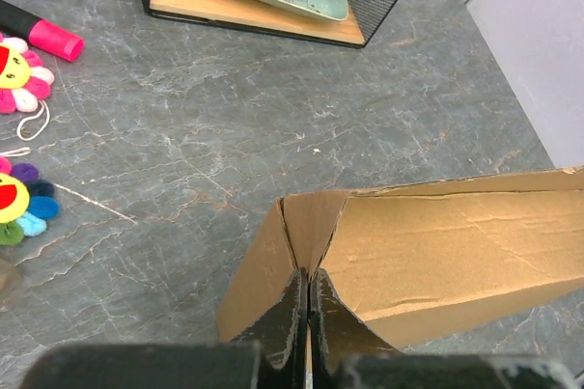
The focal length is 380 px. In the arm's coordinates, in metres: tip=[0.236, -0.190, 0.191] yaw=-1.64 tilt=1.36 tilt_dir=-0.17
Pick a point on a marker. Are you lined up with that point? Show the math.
Marker: pixel (17, 22)
Going straight down, the gripper lands at: (310, 279)
Offset right in the picture ≈ -0.196 m
Offset up in the picture ≈ 0.247 m
Picture right, in the arm's axes = (cos(yaw), sin(yaw)) = (cos(-1.64), sin(-1.64)) = (-0.069, -0.998)
Picture up, in the arm's axes = (-sin(yaw), cos(yaw)) = (0.998, -0.069)
Move = offset right × picture right + offset up × picture up = -0.196 × (-0.069, -0.998) + 0.247 × (0.998, -0.069) = (0.260, 0.179) m
Target = tip + move = (0.236, -0.190) + (0.260, 0.179) = (0.496, -0.011) m
Distance to move = √(0.260² + 0.179²) = 0.316 m
Lined up (within 0.02 m)? 0.316 ≥ 0.02, so no
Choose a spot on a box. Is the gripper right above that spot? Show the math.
Box: pixel (431, 260)
Going straight down, the gripper lands at: (310, 279)
Offset right in the picture ≈ 0.067 m
Offset up in the picture ≈ 0.020 m
Picture right, in the arm's axes = (cos(yaw), sin(yaw)) = (cos(-1.64), sin(-1.64)) = (-0.069, -0.998)
Picture up, in the arm's axes = (-sin(yaw), cos(yaw)) = (0.998, -0.069)
Move = offset right × picture right + offset up × picture up = 0.067 × (-0.069, -0.998) + 0.020 × (0.998, -0.069) = (0.015, -0.068) m
Target = tip + move = (0.236, -0.190) + (0.015, -0.068) = (0.251, -0.258) m
Distance to move = √(0.015² + (-0.068)²) = 0.070 m
Lined up (within 0.02 m)? 0.070 ≥ 0.02, so no
